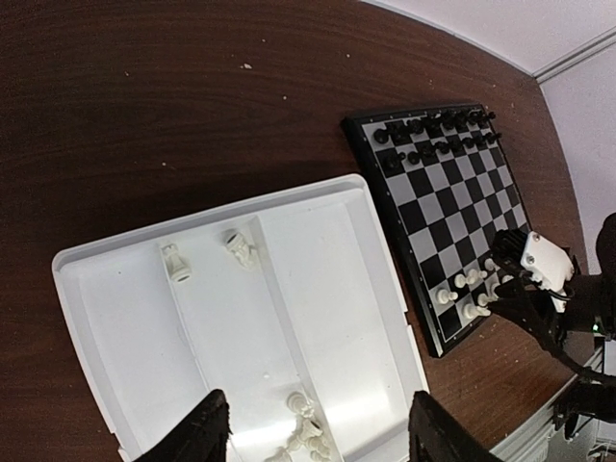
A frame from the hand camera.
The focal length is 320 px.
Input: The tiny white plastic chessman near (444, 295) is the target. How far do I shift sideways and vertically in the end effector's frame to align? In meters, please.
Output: 0.136 m right / 0.106 m down
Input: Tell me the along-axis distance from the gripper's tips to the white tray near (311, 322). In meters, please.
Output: 0.167 m
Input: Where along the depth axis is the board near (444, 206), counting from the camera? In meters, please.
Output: 0.362 m
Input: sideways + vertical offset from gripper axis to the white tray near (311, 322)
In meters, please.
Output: 0.008 m left / 0.099 m down
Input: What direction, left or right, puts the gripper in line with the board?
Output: right
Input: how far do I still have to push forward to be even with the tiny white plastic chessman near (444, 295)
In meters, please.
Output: 0.218 m
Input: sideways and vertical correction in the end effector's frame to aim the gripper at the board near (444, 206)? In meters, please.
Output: 0.146 m right / 0.026 m down
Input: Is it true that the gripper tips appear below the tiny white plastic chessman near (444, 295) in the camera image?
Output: yes
